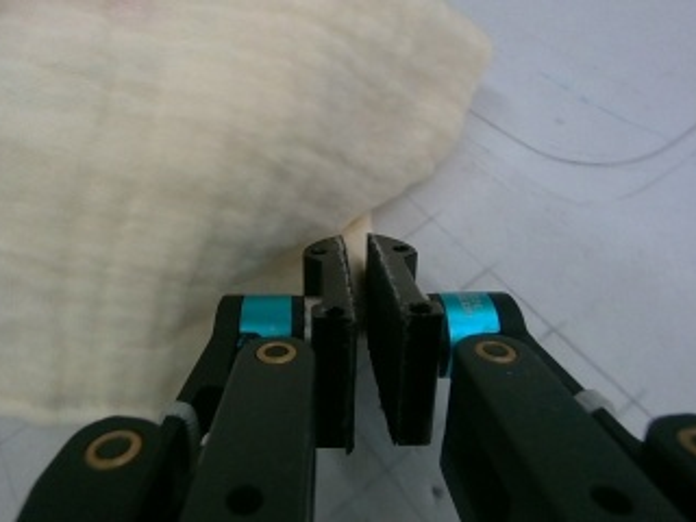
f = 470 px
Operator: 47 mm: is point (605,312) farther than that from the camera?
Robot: yes
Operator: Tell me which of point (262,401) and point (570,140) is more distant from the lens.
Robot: point (570,140)
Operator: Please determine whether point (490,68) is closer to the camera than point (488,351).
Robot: no
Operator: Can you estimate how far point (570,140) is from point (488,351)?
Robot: approximately 84 mm
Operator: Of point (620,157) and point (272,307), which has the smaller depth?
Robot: point (272,307)
